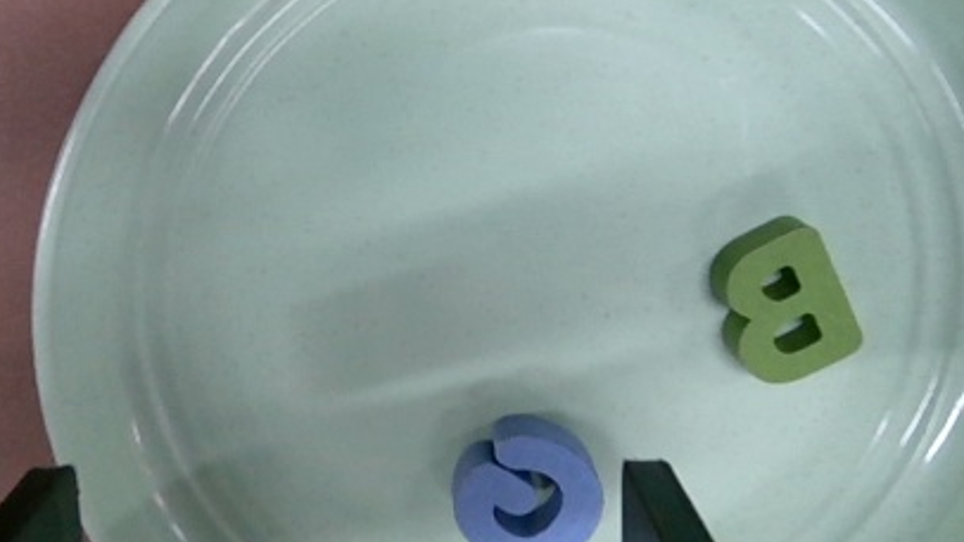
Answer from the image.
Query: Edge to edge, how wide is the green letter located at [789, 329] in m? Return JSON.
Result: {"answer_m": 0.024}
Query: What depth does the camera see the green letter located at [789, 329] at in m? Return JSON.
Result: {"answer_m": 0.189}
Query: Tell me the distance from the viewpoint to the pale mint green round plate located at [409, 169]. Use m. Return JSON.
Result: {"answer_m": 0.186}
